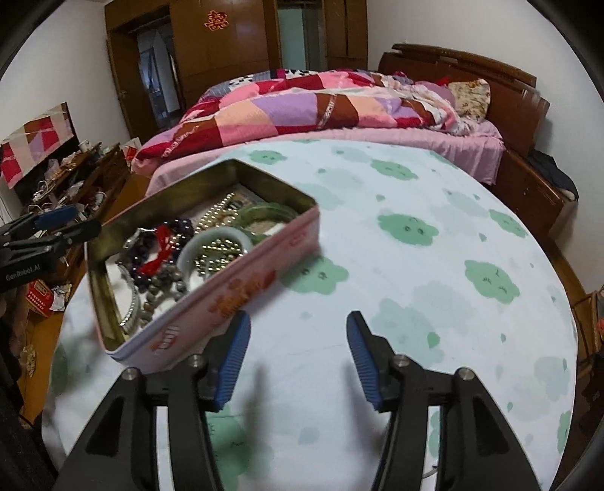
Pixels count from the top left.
1. Could you estimate how far pixel column 331, row 281 is from the camera? Roughly is fine.
19 cm
2. Now determine: pixel column 446, row 198 or pixel column 125, row 145, which is farther from the camera?
Pixel column 125, row 145
3. Pixel column 136, row 147 — depth? Roughly is fine.
220 cm
4. Work out how far pixel column 198, row 182 is from the camera's viewpoint. Roughly is fine.
25 cm
5. How far does the camera sit from pixel column 144, row 151? Roughly is fine.
71 cm
6. How far do you reckon pixel column 125, row 145 is from pixel column 198, row 182? Roughly is fine.
295 cm
